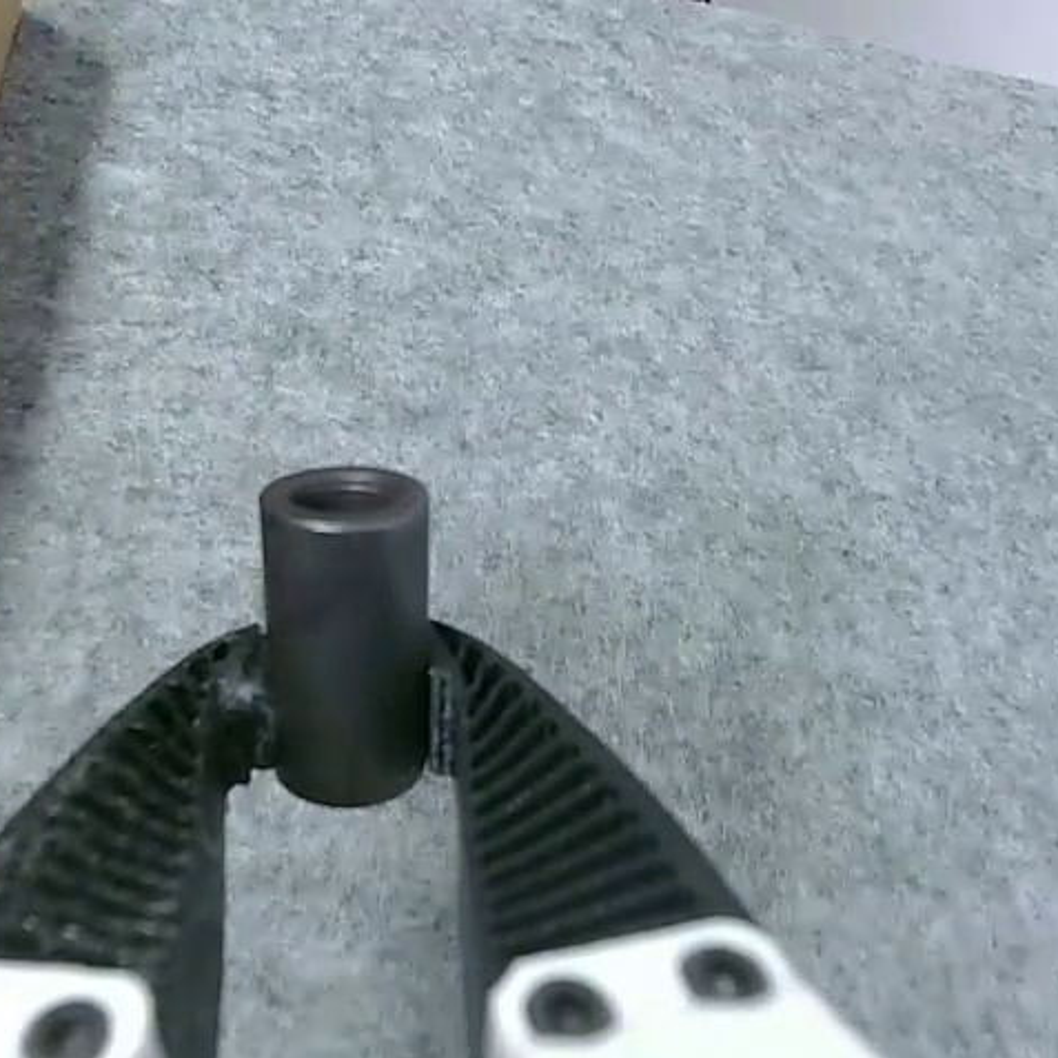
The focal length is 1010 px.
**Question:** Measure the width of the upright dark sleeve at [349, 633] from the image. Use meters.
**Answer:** approx. 0.019 meters

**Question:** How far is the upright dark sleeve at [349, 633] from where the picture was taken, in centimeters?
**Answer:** approx. 11.4 centimeters

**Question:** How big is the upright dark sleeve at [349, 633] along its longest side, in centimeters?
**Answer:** approx. 4.1 centimeters

